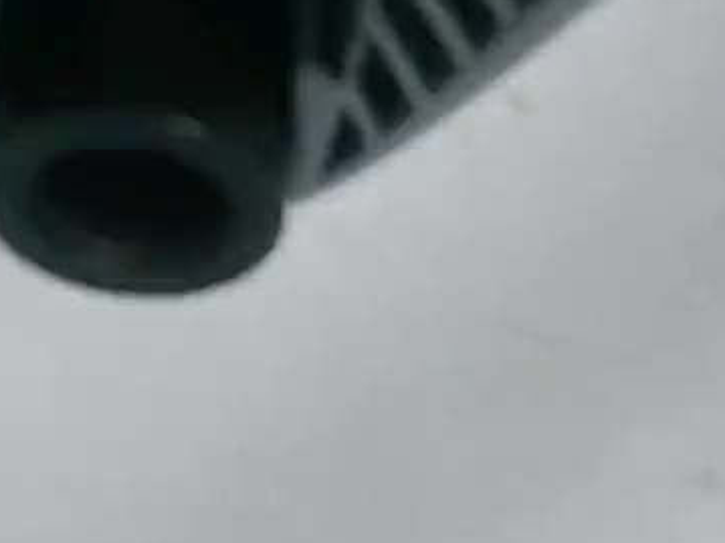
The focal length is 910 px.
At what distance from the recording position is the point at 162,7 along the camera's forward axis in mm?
73

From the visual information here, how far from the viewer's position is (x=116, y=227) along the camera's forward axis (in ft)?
0.28

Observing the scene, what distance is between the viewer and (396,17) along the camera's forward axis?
7.3cm

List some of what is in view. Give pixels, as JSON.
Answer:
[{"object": "dark sleeve", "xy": [134, 164]}]

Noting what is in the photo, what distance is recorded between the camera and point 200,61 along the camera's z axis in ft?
0.24

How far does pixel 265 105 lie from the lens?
0.07 meters

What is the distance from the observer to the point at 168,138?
7.1cm

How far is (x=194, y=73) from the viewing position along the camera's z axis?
7.2cm
